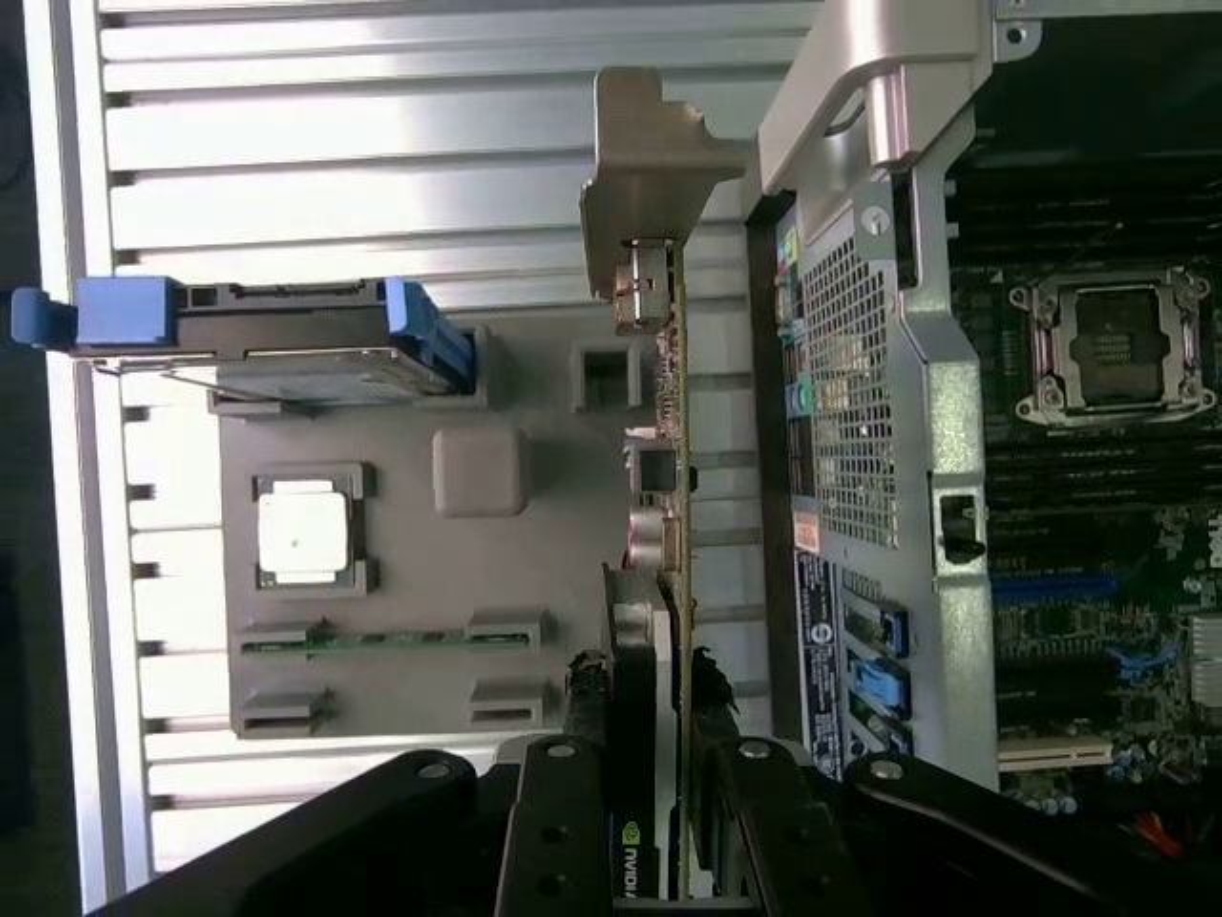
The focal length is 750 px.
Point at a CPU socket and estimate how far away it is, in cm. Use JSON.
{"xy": [1114, 335], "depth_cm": 36.9}
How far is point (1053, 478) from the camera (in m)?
0.37
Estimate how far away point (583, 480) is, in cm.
38.0
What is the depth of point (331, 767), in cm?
38.2
